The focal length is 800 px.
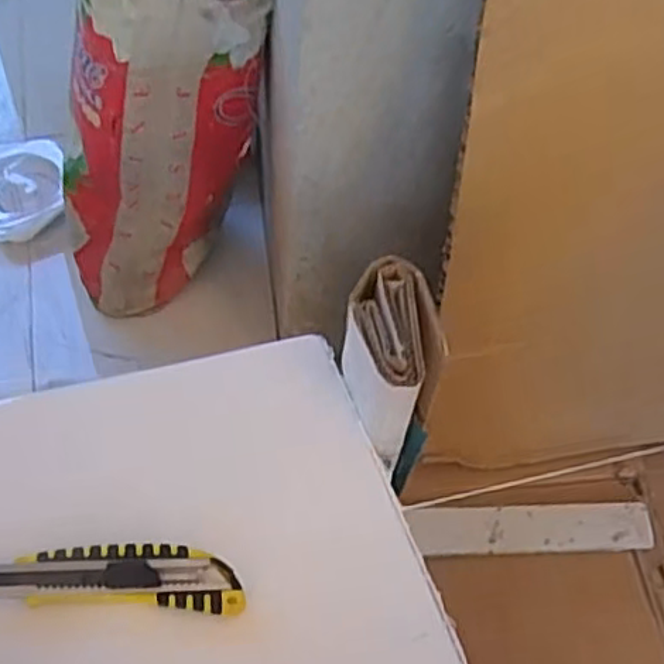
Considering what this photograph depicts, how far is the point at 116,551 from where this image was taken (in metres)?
0.43

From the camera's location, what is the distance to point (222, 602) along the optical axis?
427 mm

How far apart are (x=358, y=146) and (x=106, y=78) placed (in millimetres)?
236

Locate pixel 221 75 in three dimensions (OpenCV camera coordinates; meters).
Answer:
(-0.105, -0.218, 0.779)

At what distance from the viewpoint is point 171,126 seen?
0.81 m

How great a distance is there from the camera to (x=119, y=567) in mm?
423

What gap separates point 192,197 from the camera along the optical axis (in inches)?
34.17

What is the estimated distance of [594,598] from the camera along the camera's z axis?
0.78 meters

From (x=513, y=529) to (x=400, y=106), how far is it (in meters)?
0.41

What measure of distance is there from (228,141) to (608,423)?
46.8 centimetres

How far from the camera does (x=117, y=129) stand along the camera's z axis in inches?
31.23

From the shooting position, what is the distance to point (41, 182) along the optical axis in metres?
1.05

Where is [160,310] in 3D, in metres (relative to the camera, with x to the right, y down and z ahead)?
(-0.209, -0.020, 0.972)

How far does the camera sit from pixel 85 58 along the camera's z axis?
2.490 ft

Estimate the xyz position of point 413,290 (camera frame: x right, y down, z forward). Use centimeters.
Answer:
(4.5, -1.9, 50.8)

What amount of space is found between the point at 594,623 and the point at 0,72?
1077 mm

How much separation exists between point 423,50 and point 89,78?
0.990 feet
